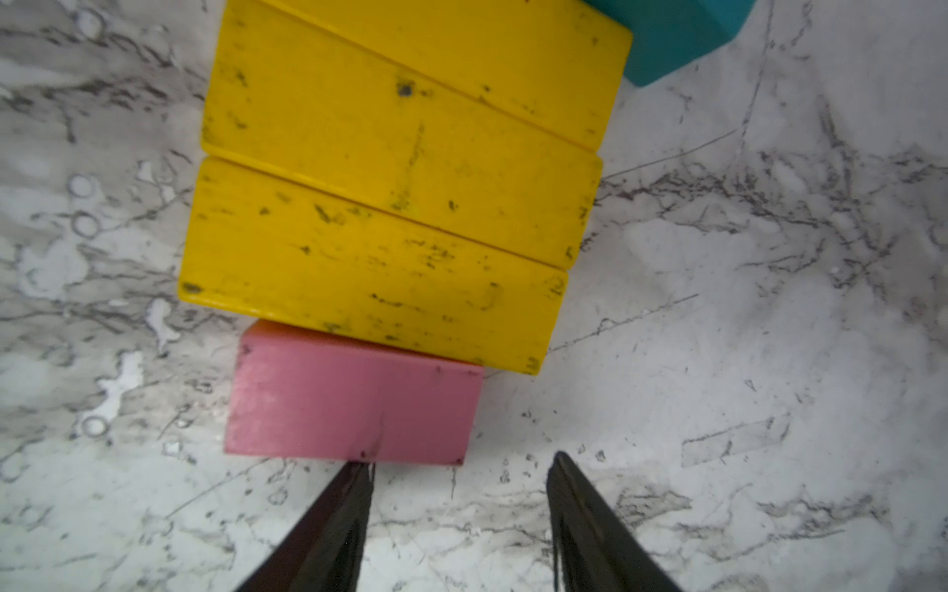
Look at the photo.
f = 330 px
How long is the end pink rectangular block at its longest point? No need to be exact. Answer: 6 cm
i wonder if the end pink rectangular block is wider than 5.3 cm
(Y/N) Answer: N
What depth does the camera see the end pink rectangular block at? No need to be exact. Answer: 8 cm
